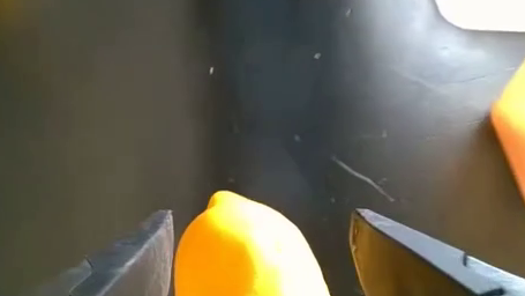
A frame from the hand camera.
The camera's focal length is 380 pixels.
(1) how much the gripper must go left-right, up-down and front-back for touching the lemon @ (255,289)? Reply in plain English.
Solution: 0.004 metres left, 0.017 metres down and 0.006 metres back, relative to the hand.
